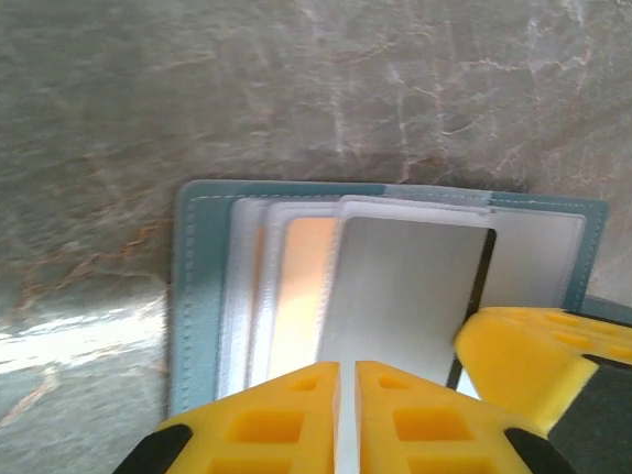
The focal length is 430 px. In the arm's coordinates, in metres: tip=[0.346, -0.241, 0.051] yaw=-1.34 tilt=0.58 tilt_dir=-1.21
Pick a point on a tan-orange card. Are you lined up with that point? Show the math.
Tan-orange card: at (303, 275)
Where the gripper would land: (283, 312)
Error right in the picture ~ 0.006 m
Error up in the picture ~ 0.010 m
Picture right, in the arm's axes = (cos(yaw), sin(yaw)) = (cos(-1.34), sin(-1.34)) = (0.229, -0.973)
Picture up, in the arm's axes = (-sin(yaw), cos(yaw)) = (0.973, 0.229)
Move = error right * picture right + error up * picture up = 0.006 * (0.229, -0.973) + 0.010 * (0.973, 0.229) = (0.011, -0.004) m
New position = tip + move = (0.346, -0.241) + (0.011, -0.004) = (0.357, -0.245) m
Distance to move = sqrt(0.011**2 + (-0.004)**2) = 0.012 m
Lined up (within 0.02 m)? 0.012 < 0.02, so yes
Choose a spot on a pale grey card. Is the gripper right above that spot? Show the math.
Pale grey card: at (407, 286)
Where the gripper would land: (283, 312)
Error right in the picture ~ 0.040 m
Error up in the picture ~ -0.003 m
Picture right, in the arm's axes = (cos(yaw), sin(yaw)) = (cos(-1.34), sin(-1.34)) = (0.229, -0.973)
Picture up, in the arm's axes = (-sin(yaw), cos(yaw)) = (0.973, 0.229)
Move = error right * picture right + error up * picture up = 0.040 * (0.229, -0.973) + (-0.003) * (0.973, 0.229) = (0.006, -0.040) m
New position = tip + move = (0.346, -0.241) + (0.006, -0.040) = (0.352, -0.281) m
Distance to move = sqrt(0.006**2 + (-0.040)**2) = 0.040 m
Lined up (within 0.02 m)? 0.040 >= 0.02, so no
